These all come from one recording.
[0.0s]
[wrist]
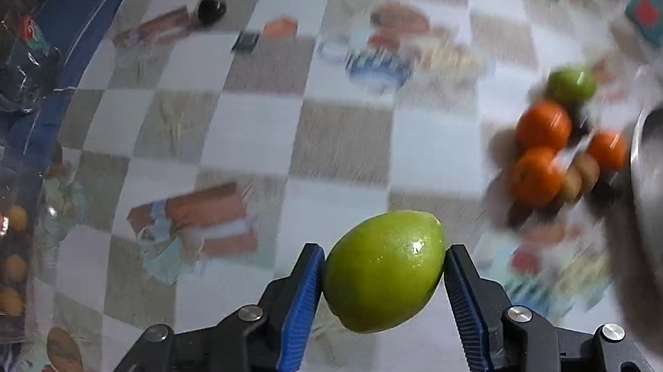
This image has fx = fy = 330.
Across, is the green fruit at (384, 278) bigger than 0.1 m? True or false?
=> False
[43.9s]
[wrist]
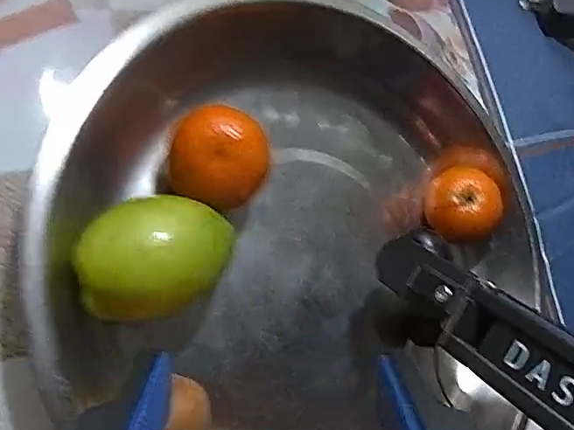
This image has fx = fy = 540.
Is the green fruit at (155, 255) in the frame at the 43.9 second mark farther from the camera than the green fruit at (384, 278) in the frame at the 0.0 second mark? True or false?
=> True
